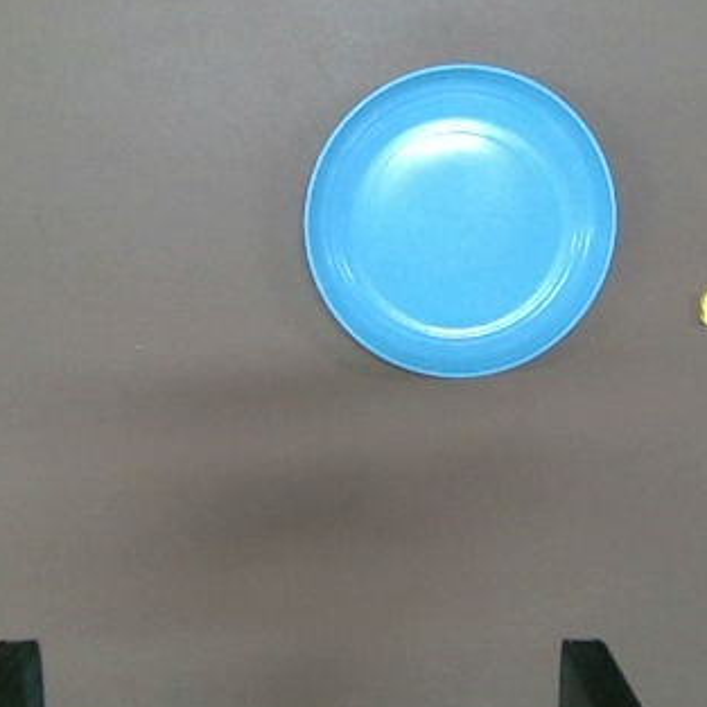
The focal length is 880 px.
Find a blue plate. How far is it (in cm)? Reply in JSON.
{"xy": [459, 227], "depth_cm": 56.9}
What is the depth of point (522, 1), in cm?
55.2
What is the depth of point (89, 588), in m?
0.61
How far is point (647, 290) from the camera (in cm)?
58.6
